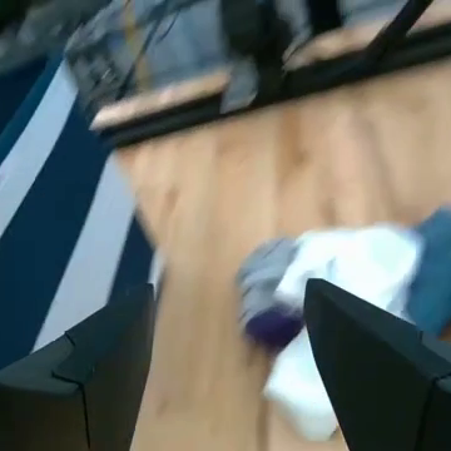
> how far is the white garment at pixel x=363, y=258 in front of gripper along the direction its pointing
About 21.4 cm
> Left or right of the gripper: the white garment at pixel x=363, y=258?
Right
